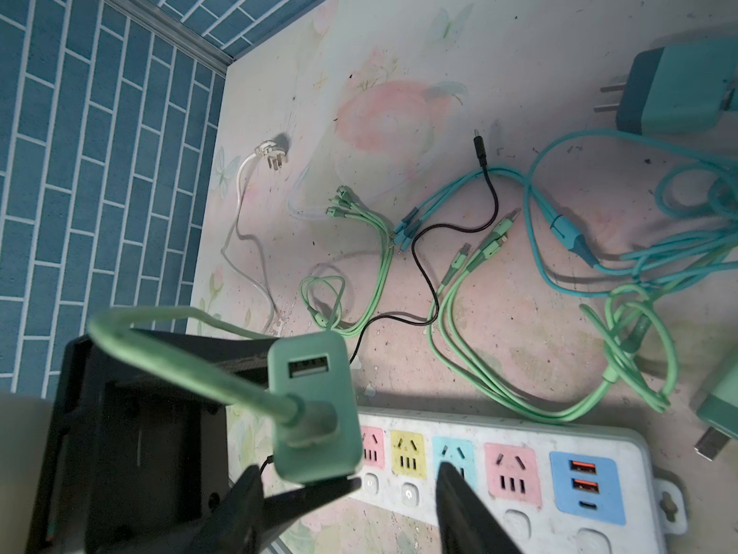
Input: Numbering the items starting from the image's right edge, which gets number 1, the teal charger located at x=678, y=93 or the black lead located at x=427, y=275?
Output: The teal charger.
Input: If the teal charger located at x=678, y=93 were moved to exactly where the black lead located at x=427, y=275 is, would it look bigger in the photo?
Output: No.
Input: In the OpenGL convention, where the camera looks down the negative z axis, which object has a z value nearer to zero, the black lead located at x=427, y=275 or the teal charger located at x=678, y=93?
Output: The teal charger.
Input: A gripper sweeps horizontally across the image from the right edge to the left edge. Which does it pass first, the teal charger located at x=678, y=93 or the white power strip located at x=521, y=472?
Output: The teal charger.
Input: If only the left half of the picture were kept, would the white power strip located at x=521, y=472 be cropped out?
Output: Yes.
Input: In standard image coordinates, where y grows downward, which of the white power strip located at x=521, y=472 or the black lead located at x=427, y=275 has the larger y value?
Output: The white power strip.
